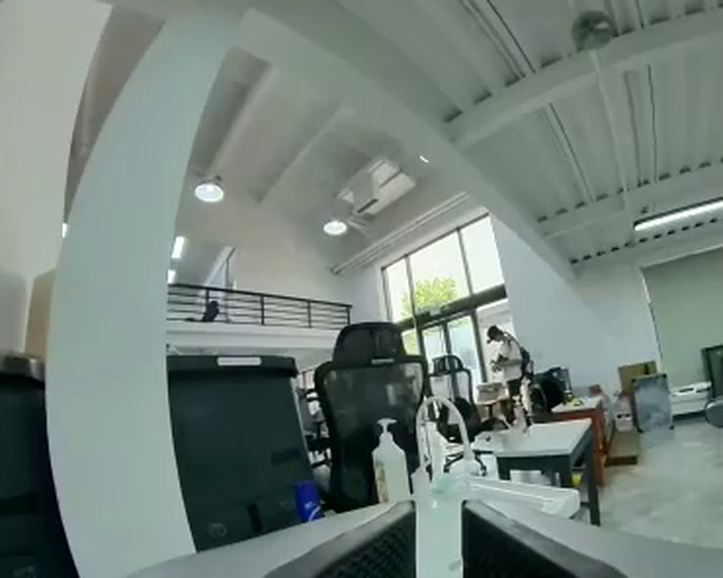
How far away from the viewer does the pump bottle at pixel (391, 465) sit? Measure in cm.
71.3
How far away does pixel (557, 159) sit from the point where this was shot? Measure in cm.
227.0
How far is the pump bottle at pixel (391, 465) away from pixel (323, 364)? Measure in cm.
52.0
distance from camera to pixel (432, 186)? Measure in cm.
650.3
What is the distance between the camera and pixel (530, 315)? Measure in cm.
484.7
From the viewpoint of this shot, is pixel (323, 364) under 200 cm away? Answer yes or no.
Yes
